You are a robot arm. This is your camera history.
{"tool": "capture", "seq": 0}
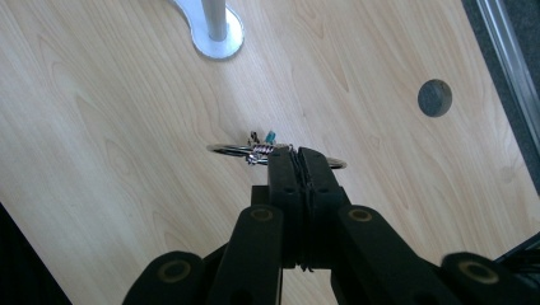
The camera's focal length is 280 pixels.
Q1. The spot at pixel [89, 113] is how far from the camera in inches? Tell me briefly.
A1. Maybe 12.2 inches.

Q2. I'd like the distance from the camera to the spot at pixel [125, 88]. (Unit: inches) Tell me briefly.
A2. Roughly 12.4 inches from the viewpoint.

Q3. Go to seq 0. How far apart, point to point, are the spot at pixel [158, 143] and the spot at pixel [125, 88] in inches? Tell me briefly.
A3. It's about 2.8 inches.

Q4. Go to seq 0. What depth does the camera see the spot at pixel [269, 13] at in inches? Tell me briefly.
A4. Approximately 13.0 inches.

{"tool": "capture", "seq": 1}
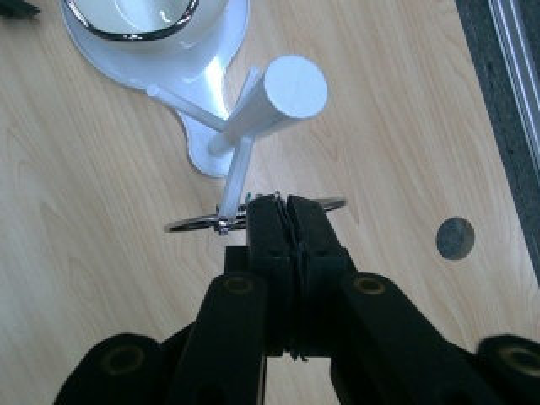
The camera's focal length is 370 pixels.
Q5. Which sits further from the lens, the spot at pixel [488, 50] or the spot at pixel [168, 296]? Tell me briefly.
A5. That would be the spot at pixel [488, 50].

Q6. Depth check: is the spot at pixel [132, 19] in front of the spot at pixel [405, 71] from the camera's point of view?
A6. yes

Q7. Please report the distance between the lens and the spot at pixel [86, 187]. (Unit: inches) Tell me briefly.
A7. About 13.3 inches from the camera.

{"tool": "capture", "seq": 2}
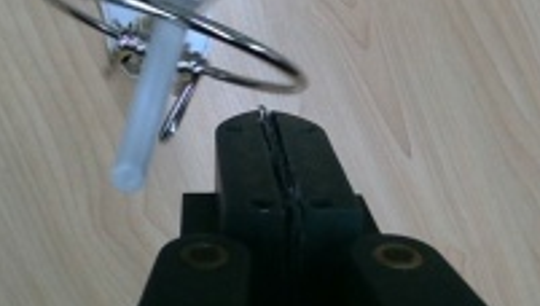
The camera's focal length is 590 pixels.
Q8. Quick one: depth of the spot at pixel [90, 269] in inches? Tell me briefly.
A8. I'd estimate 13.2 inches.

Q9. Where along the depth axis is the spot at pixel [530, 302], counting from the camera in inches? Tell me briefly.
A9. It's roughly 16.0 inches from the lens.

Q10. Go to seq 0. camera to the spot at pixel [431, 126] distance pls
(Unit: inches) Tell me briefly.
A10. Depth: 14.6 inches.

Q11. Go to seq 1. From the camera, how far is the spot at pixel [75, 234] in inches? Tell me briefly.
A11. Its depth is about 13.3 inches.

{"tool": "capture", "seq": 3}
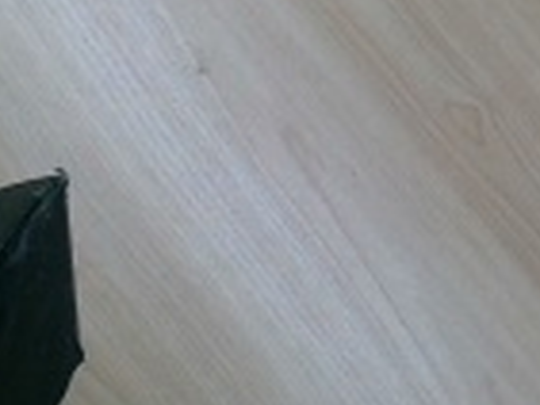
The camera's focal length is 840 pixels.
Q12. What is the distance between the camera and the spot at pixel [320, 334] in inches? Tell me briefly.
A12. The depth is 11.7 inches.

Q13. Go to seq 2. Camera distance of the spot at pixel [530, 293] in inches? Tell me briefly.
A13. About 16.0 inches.

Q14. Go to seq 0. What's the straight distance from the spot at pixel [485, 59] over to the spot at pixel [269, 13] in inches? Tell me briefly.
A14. About 44.8 inches, straight-line.

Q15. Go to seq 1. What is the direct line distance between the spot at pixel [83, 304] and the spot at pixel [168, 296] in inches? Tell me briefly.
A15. Straight line: 3.2 inches.

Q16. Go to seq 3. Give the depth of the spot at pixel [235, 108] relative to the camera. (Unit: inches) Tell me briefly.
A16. Maybe 11.8 inches.

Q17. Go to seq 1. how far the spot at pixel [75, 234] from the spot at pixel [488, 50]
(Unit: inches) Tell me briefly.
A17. Approximately 50.2 inches.

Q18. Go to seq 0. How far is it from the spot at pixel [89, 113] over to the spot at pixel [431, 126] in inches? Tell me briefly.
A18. My estimate is 16.8 inches.

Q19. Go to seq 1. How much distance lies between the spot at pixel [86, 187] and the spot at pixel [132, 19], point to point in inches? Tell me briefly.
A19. Around 6.5 inches, point to point.

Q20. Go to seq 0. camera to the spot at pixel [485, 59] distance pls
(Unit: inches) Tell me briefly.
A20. Looks like 42.1 inches.

